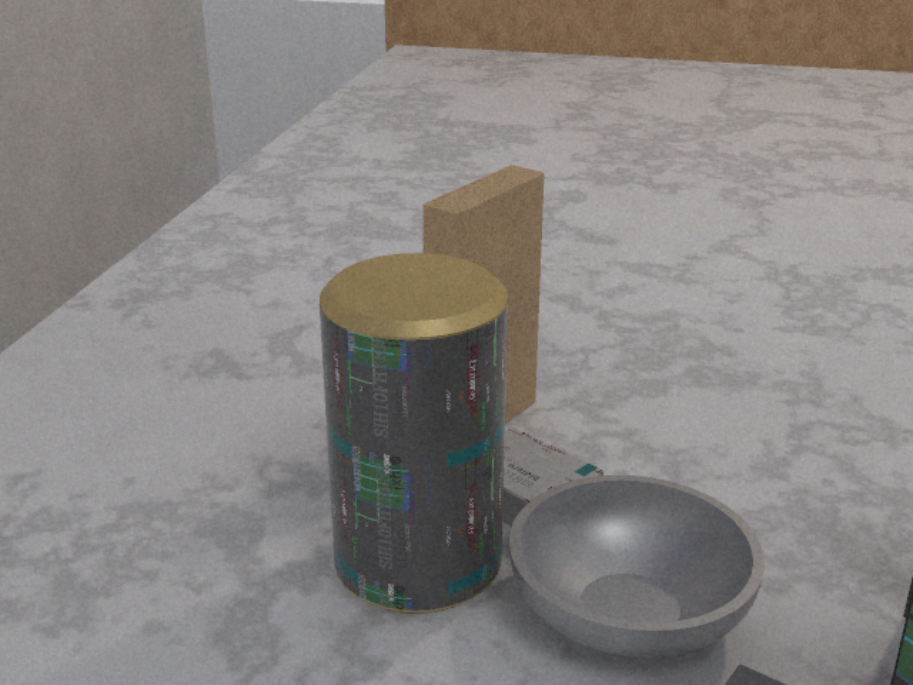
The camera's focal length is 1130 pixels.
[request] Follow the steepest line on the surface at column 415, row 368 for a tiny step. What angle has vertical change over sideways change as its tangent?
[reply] about 90°
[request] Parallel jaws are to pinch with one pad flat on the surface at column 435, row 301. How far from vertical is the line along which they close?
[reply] about 0°
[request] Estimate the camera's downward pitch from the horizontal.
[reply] about 27°
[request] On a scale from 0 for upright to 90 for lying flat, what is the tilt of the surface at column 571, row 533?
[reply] about 43°
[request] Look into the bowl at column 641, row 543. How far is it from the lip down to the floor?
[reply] about 0.028m
